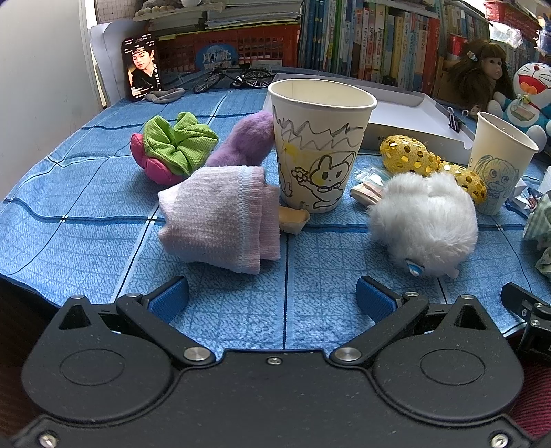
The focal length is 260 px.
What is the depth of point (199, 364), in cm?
5.5
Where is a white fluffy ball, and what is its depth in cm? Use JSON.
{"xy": [424, 221], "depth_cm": 14.3}
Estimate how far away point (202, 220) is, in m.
0.143
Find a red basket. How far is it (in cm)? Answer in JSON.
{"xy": [227, 45], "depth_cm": 49.2}
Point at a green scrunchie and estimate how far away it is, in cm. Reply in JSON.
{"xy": [176, 141], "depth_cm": 22.3}
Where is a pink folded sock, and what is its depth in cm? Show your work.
Position in the image: (220, 221)
Endpoints: (165, 220), (278, 219)
Size in pixels = sqrt((278 - 165)^2 + (220 - 219)^2) = 113 px
True size ≈ 6.9 cm
Depth = focal length * true size / size in pixels = 260 * 6.9 / 113 = 15.9 cm
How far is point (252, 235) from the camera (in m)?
0.150
